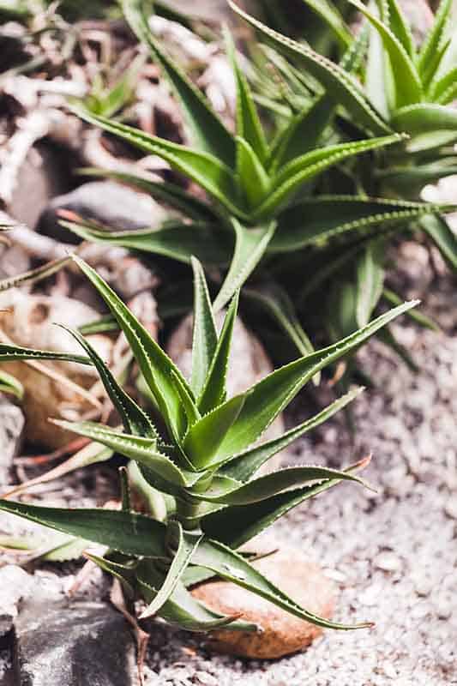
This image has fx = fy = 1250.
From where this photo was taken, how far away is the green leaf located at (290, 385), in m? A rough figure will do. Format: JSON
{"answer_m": 0.64}
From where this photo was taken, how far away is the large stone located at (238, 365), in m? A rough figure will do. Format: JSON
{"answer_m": 0.80}
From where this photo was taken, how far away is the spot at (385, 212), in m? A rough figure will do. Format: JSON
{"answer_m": 0.77}
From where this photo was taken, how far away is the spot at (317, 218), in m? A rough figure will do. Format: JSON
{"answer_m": 0.79}
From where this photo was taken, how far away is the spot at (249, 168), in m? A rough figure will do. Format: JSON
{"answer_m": 0.77}
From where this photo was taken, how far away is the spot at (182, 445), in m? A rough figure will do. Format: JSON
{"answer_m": 0.62}
